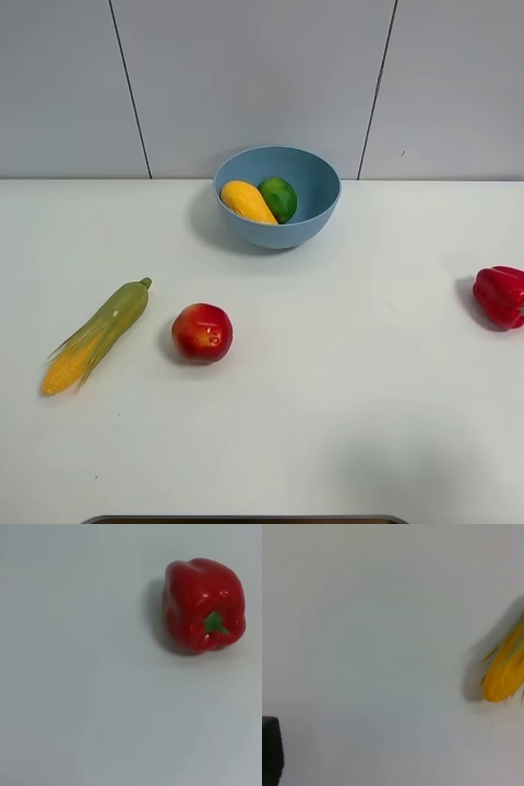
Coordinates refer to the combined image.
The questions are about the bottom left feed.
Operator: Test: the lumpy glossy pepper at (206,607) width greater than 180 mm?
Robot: no
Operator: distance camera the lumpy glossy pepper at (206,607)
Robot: I'd estimate 42.4 cm.
